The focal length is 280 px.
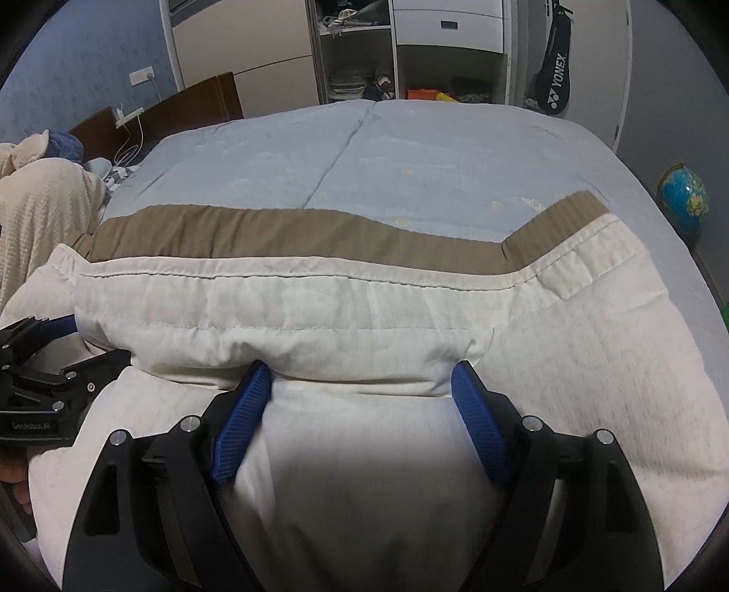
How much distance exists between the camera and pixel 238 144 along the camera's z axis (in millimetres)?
540

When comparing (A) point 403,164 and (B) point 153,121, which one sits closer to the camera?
(A) point 403,164

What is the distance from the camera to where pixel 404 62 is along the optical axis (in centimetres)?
99.1

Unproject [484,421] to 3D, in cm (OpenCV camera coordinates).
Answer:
(4.0, 4.1, 8.2)

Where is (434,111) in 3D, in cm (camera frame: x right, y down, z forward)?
(16.1, -42.0, 52.0)

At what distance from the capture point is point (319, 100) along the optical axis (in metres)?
1.066

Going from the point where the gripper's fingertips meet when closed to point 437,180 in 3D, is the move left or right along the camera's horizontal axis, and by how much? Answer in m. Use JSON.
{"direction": "right", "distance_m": 0.092}

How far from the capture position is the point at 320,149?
16.99 inches

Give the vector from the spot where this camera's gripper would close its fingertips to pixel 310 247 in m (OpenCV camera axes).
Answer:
(-0.027, -0.062, 0.007)

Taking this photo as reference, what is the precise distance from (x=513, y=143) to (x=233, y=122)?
0.825 metres

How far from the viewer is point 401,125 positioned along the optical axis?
470mm

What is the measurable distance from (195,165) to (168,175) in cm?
8.9

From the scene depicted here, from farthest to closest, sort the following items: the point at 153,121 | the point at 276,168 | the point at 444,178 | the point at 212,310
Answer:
the point at 153,121
the point at 276,168
the point at 444,178
the point at 212,310

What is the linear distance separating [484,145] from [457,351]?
0.417 m

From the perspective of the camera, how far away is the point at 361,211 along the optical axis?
29.8cm

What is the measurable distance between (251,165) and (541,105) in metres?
1.490

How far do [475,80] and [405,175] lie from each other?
1.443 meters

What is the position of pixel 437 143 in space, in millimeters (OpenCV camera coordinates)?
(122, -256, 404)

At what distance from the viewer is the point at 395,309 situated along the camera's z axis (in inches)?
4.99

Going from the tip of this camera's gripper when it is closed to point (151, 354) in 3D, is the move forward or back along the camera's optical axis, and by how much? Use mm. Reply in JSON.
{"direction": "back", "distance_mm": 24}

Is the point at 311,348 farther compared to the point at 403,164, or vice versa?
the point at 403,164

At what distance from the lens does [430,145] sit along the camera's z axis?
40.0 cm

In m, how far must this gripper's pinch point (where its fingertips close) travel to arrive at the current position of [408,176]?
0.290

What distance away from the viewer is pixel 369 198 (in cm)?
31.3

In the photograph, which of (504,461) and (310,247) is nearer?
(504,461)

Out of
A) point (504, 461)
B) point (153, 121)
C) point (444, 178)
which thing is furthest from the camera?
point (153, 121)

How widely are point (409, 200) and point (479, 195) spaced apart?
0.278 ft
